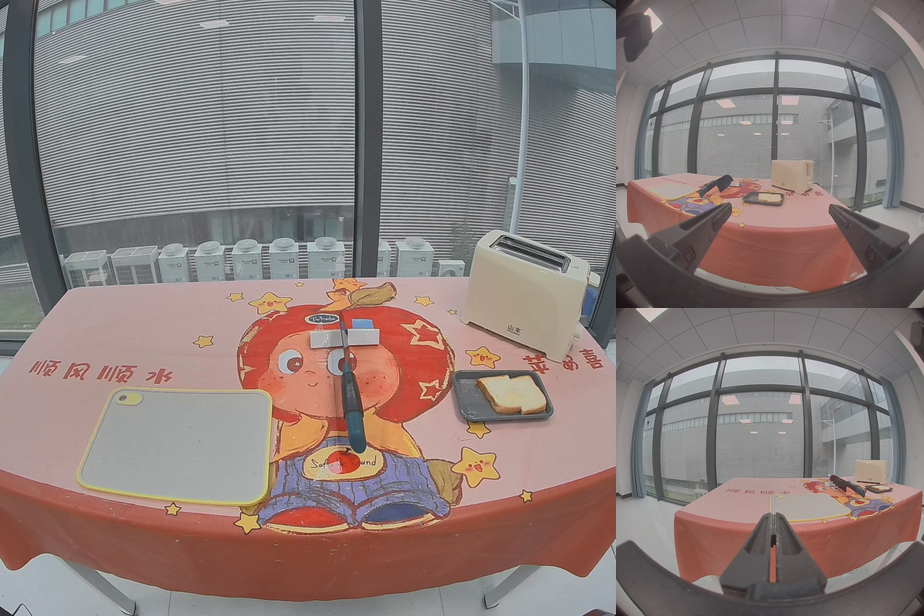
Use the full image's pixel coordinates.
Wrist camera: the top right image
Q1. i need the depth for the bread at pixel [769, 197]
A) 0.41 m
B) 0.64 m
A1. A) 0.41 m

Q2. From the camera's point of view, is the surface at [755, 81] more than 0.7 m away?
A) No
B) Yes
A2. B) Yes

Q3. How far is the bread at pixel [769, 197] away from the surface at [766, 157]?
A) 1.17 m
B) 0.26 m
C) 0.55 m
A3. A) 1.17 m

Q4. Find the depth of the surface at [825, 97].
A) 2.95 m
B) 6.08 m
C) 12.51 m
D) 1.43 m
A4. D) 1.43 m

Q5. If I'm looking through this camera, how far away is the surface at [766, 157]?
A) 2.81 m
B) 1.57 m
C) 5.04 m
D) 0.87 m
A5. B) 1.57 m

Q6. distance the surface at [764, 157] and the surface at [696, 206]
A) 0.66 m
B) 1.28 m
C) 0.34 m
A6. B) 1.28 m

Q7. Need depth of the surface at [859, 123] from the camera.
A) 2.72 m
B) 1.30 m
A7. B) 1.30 m

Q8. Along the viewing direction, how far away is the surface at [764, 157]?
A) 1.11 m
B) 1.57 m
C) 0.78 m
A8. B) 1.57 m

